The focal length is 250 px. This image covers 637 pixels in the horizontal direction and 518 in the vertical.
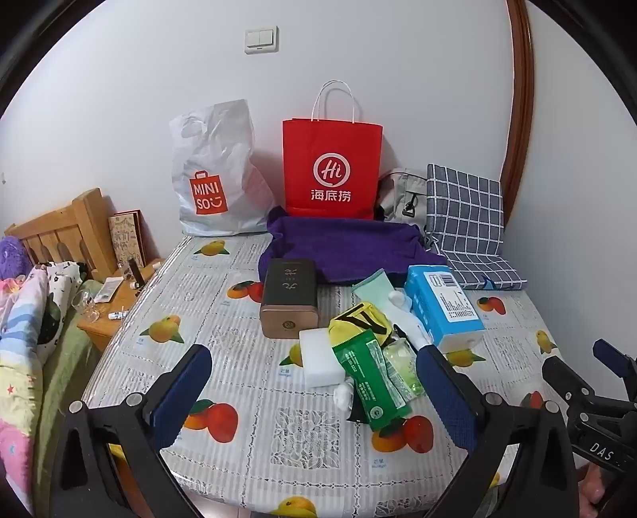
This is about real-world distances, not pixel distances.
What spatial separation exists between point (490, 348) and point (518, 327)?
0.390 ft

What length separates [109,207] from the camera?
0.667 metres

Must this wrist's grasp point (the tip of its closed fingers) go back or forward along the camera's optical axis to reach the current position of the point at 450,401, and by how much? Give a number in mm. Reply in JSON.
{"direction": "back", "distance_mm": 58}

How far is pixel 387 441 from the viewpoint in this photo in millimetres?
237

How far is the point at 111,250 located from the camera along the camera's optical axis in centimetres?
70.7

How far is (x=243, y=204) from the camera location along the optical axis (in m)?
0.510

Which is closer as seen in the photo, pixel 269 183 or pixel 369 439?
pixel 369 439

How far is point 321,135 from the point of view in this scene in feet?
1.584

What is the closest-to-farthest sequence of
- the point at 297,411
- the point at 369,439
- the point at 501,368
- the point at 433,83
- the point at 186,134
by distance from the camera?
the point at 369,439 → the point at 297,411 → the point at 501,368 → the point at 186,134 → the point at 433,83

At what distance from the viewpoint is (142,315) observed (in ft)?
1.205

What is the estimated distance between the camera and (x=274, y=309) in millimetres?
324

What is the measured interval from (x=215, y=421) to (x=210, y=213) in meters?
0.436

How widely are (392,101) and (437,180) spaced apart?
263 millimetres

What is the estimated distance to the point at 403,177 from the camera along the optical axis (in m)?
0.554

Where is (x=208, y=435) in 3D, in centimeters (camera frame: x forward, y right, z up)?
(23.1, -13.0, -19.2)

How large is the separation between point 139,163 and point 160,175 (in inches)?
3.97

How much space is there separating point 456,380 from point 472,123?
802 millimetres

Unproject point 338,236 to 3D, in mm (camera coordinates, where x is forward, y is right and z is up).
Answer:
(587, 58, 98)

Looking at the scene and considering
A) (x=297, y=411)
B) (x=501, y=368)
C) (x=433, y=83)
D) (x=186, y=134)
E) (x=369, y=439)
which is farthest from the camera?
(x=433, y=83)

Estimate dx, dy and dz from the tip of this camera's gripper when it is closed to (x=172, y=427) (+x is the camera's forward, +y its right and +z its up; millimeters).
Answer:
(-66, -51, -19)

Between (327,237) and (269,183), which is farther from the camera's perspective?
(269,183)

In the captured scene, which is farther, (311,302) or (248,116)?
(248,116)

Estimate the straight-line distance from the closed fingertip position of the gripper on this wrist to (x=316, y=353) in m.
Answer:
0.182

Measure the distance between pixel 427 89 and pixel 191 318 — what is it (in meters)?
0.800

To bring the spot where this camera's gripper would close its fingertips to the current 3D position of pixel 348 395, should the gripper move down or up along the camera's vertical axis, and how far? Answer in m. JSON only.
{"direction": "down", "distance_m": 0.108}

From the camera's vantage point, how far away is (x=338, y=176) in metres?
0.542

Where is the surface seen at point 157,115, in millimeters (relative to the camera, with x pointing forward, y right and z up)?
(505, -476, 488)
